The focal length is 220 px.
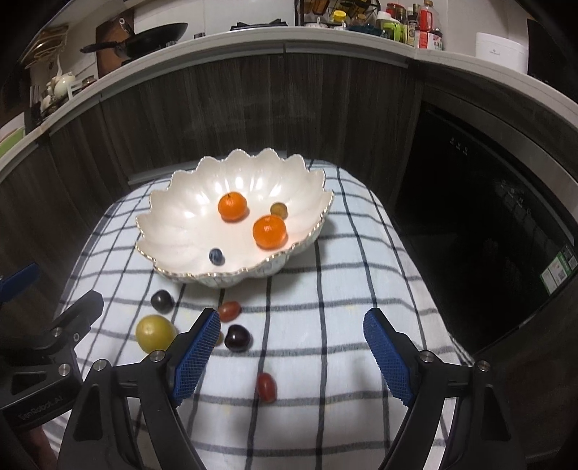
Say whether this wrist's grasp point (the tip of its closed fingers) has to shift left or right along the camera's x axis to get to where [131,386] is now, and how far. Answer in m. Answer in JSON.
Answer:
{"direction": "left", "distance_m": 0.060}

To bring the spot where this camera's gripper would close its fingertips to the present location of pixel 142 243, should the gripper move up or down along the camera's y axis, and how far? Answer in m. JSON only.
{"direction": "up", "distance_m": 0.043}

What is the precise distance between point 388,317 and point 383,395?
8.8cm

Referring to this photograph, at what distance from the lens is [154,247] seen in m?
0.263

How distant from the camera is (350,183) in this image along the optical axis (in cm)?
41.8

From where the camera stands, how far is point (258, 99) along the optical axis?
510 mm

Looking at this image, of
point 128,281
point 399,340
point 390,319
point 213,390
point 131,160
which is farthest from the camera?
point 131,160

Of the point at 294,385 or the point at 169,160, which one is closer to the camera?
the point at 294,385

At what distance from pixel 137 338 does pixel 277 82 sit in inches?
24.71

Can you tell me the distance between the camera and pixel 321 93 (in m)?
0.507

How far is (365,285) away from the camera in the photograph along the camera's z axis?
25.9 cm

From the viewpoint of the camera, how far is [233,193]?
0.331 meters

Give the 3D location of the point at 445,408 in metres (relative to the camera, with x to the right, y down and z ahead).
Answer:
(0.155, 0.161, 0.140)

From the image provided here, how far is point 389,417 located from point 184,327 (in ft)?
0.796

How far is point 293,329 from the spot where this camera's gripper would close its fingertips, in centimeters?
11.3

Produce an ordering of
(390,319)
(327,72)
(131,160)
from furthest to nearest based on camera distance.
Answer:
(131,160) > (327,72) > (390,319)

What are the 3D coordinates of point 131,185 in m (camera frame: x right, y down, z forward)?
(-0.593, -0.233, 0.640)

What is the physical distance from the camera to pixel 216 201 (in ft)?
1.254

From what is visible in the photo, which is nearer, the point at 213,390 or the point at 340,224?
the point at 213,390

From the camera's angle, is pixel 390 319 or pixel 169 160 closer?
pixel 390 319

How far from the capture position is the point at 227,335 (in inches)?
8.17

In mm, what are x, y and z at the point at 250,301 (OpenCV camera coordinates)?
(-49, 63, 256)

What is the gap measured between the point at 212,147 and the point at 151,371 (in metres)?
0.676

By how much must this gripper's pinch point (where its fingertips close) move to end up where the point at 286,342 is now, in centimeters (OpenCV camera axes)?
(-0.7, 6.2, 9.1)

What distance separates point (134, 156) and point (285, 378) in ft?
2.556

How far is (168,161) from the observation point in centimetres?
60.8

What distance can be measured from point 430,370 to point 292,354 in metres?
0.170
